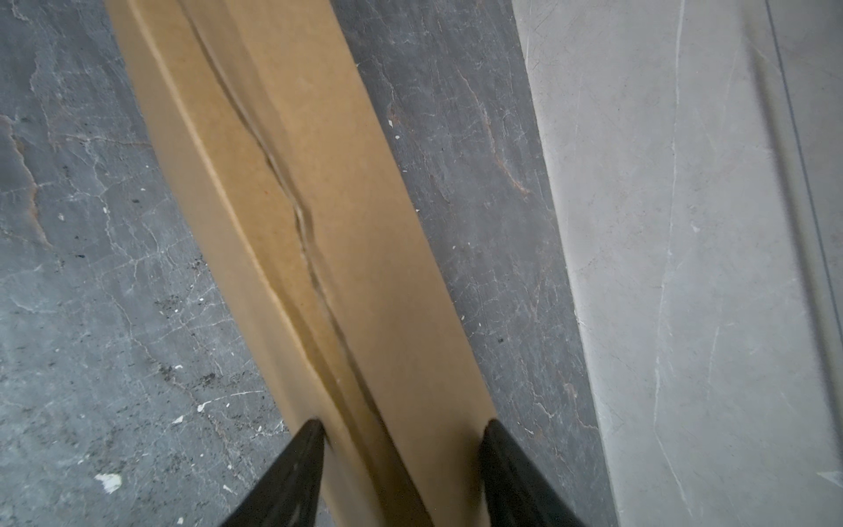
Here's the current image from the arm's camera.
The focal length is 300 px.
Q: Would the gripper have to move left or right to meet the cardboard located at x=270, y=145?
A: left
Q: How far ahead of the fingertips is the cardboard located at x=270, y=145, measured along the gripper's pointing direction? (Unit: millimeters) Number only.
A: 16
